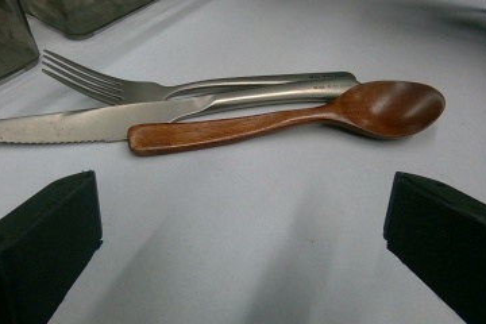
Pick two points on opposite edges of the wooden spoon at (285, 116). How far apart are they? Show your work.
True span ≈ 17.7 cm
Opposite edges: (131, 127), (443, 106)
Span in pixels = √((443 − 131)² + (127 − 106)²) = 313 px
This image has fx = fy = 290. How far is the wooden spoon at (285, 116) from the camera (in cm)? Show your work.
Depth = focal length × true span / span in pixels = 290 × 17.7 / 313 = 16.4 cm
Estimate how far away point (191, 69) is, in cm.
19.1
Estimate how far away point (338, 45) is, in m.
0.235
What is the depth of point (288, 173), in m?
0.149
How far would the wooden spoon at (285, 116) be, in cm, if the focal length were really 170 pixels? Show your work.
Depth = focal length × true span / span in pixels = 170 × 17.7 / 313 = 9.6 cm
